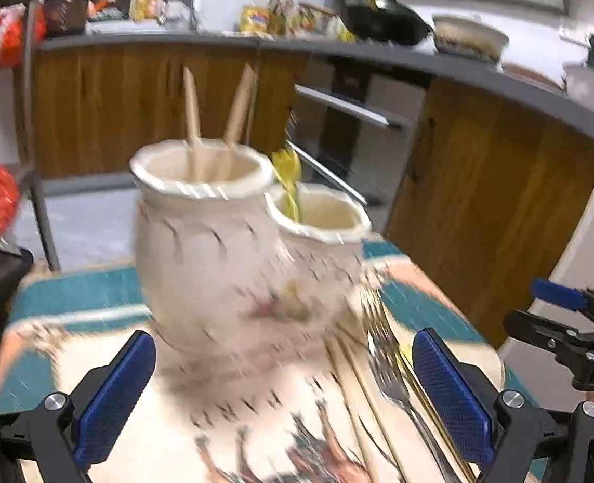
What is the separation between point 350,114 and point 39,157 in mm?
1404

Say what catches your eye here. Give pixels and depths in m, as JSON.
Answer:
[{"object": "twin ceramic holder", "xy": [254, 248], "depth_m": 0.183}, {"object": "table", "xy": [137, 442], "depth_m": 0.147}]

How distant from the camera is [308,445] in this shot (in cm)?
17.3

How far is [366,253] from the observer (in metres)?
0.38

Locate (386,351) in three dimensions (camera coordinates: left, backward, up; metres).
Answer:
(-0.077, -0.254, -0.093)

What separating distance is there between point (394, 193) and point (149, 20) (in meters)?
1.75

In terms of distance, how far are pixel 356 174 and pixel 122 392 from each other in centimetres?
85.5

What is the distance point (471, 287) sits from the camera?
57.2cm

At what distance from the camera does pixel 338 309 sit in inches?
9.62

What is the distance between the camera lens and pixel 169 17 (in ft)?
4.60

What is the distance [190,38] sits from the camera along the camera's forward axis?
116.9 cm

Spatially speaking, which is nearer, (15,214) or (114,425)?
(114,425)

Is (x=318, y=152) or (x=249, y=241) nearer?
(x=249, y=241)

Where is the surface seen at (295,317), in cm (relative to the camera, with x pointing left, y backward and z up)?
(0.1, -23.5, -5.7)

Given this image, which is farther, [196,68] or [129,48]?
[196,68]

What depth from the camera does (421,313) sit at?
30.4 centimetres

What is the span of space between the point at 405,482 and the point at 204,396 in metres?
0.15

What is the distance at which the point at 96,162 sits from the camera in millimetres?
1295
